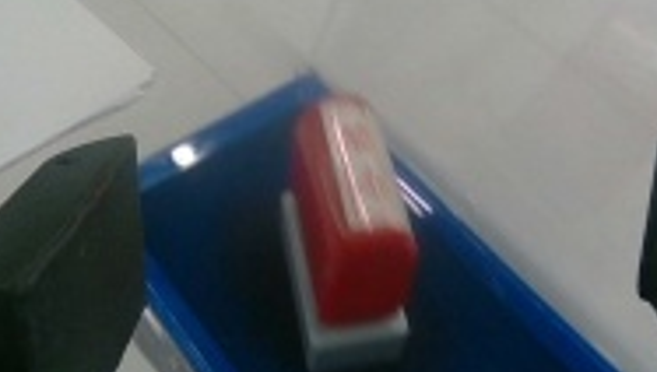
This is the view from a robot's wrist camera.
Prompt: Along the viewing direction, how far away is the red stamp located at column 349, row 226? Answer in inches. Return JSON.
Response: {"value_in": 6.0}

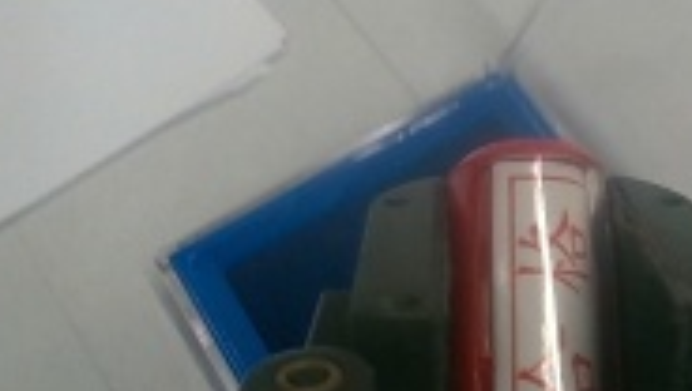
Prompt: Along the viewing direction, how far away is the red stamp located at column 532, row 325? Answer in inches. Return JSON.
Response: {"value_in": 3.4}

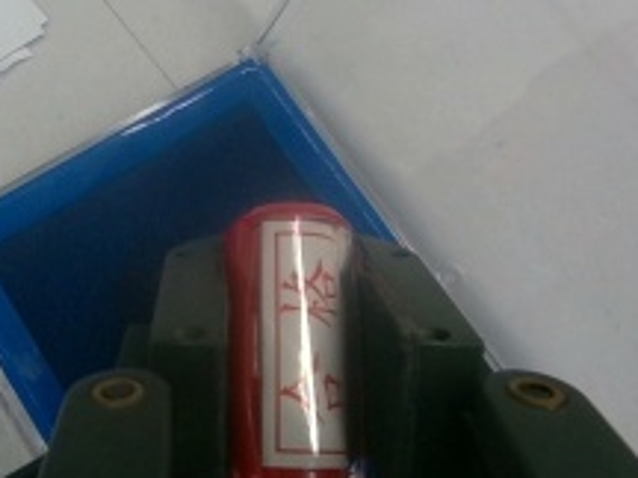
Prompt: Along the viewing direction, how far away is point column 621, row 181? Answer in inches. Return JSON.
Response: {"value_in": 7.1}

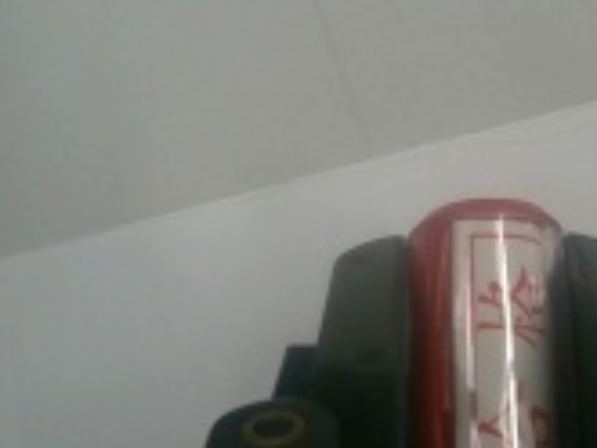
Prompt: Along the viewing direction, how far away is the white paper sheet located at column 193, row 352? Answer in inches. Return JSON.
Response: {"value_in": 5.9}

